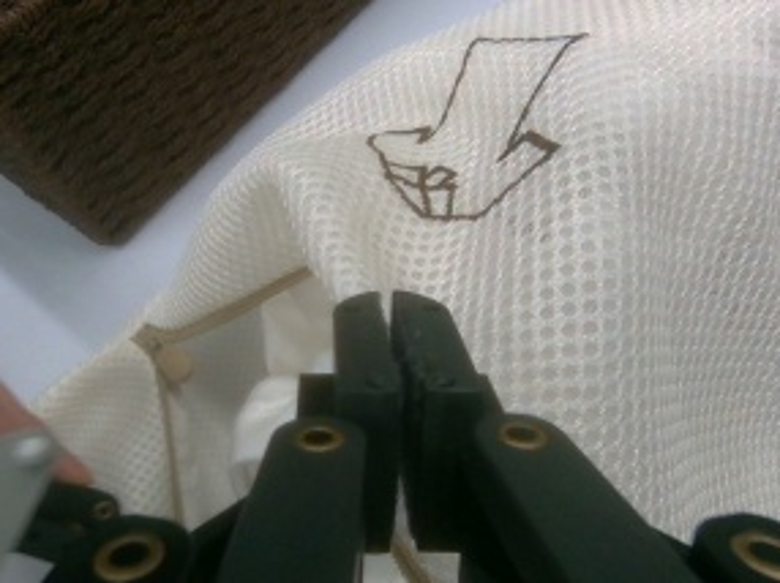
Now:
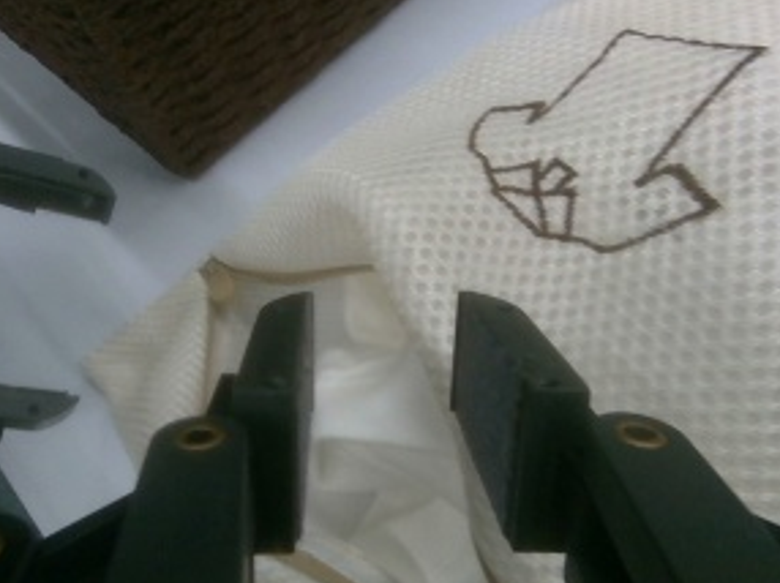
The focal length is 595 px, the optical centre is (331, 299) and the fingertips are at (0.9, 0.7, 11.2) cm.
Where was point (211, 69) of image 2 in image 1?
[121, 143]
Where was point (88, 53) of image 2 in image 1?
out of view
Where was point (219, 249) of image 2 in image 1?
[152, 312]
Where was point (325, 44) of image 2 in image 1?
[235, 110]
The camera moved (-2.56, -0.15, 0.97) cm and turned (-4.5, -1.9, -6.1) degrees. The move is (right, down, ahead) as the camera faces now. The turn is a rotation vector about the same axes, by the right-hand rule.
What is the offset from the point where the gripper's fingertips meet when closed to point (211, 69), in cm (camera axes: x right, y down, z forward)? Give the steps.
Same point in image 1: (121, 143)
Lens distortion: small
Corrected for the turn = (121, 143) rotated by (4.5, 1.9, 6.1) degrees = (158, 73)
Shift in x = 158 - 211 = -53 px
Pixels from centre = 158 - 331 = -173 px
Depth = (focal length * move right - pixels from centre * move ahead) / shift = (595 * (-2.56) - (-173) * 0.97) / (-53) = (-1523.2 - (-167.81)) / (-53) = -1355.39 / (-53) = 25.6 cm
Right of the camera = (x - centre x) * depth / focal length = (211 - 331) * 25.6 / 595 = -5.2 cm
Down from the camera = (y - centre y) * depth / focal length = (69 - 299) * 25.6 / 595 = -9.9 cm
From the fingertips = (right, down, depth) - fingertips = (-5.2, -9.9, 25.6) - (0.9, 0.7, 11.2) = (-6.1, -10.6, 14.4) cm
Between the fingers? no
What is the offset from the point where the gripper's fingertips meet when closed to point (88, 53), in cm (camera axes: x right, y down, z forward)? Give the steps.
Same point in image 1: out of view, so can't triangulate
Depth: about 23.9 cm
Right of the camera: about -9.9 cm
Down from the camera: about -10.0 cm
From the fingertips = (right, down, depth) - fingertips = (-9.9, -10.0, 23.9) - (0.9, 0.7, 11.2) = (-10.8, -10.7, 12.7) cm
Between the fingers? no
